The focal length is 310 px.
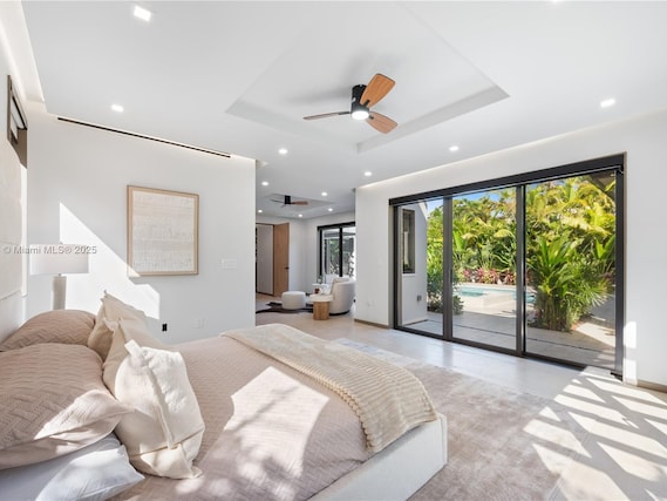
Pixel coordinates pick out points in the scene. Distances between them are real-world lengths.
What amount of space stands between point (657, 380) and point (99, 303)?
18.2 feet

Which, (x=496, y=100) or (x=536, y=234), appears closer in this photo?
(x=496, y=100)

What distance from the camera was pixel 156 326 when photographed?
11.7 ft

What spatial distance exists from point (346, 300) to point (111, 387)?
580cm

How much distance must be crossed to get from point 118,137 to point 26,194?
40.9 inches

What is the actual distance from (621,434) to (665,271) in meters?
1.66

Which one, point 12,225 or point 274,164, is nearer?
point 12,225

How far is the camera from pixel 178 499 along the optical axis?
3.01 ft

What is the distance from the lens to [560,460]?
6.40 ft

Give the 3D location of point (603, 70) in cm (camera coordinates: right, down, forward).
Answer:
(190, -127, 226)

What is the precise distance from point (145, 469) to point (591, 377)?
13.1 ft

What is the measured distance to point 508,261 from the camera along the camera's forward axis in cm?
412

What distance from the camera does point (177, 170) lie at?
3730mm

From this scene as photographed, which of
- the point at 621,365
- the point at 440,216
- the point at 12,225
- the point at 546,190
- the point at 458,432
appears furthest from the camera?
the point at 440,216

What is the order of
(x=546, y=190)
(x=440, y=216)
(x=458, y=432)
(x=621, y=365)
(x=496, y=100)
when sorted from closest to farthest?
(x=458, y=432) < (x=496, y=100) < (x=621, y=365) < (x=546, y=190) < (x=440, y=216)

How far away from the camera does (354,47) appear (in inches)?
85.5

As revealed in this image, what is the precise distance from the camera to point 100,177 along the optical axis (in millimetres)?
3224

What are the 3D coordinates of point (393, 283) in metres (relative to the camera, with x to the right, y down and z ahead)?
(1.04, 0.58, 5.46)

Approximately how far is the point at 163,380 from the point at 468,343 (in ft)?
13.9

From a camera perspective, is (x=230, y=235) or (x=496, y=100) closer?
(x=496, y=100)

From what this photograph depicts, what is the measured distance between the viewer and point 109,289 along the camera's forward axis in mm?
3255

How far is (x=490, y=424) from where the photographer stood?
2327 mm

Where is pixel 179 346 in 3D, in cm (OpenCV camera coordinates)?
(-113, 71, 222)
